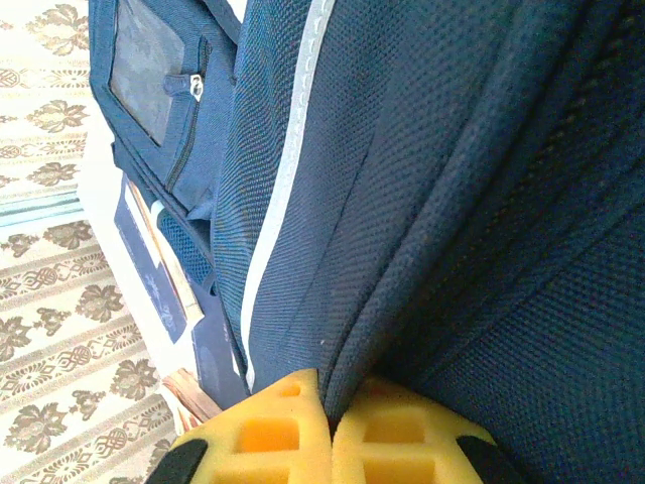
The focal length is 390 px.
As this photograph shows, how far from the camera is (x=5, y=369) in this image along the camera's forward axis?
0.559m

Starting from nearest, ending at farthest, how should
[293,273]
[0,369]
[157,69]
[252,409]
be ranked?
[252,409] < [293,273] < [157,69] < [0,369]

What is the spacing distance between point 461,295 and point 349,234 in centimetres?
2.2

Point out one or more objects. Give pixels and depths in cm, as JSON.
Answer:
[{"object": "student bag", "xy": [454, 202], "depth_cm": 5.3}]

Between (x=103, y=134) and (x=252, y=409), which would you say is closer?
(x=252, y=409)

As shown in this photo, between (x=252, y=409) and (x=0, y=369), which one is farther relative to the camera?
(x=0, y=369)

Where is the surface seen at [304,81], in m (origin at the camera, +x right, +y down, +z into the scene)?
(-0.004, -0.034, 0.083)

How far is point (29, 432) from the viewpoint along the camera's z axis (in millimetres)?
546

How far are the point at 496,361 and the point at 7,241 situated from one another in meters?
0.777

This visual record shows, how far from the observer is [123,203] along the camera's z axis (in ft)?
1.540

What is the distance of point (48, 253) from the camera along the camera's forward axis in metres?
0.649

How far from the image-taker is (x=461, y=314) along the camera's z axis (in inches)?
2.58

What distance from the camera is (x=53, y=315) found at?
0.619 metres

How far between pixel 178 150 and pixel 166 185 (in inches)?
1.31

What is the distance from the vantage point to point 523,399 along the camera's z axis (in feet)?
0.208

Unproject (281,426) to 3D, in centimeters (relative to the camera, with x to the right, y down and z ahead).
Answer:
(-0.8, 3.3, 7.0)

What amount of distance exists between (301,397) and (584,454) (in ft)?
0.156

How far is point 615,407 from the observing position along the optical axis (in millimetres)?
55
